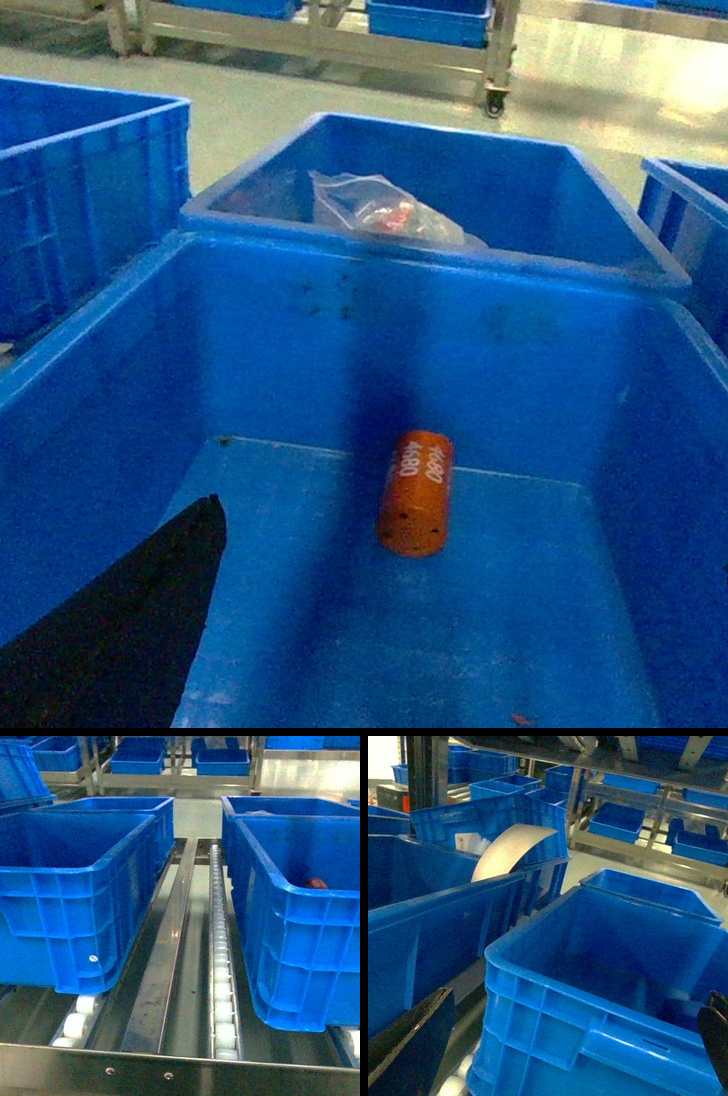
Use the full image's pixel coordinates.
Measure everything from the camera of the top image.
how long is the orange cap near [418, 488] Around 0.089 meters long.
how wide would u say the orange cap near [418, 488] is Just about 0.042 meters.
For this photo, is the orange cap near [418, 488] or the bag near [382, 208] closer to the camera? The orange cap is closer to the camera.
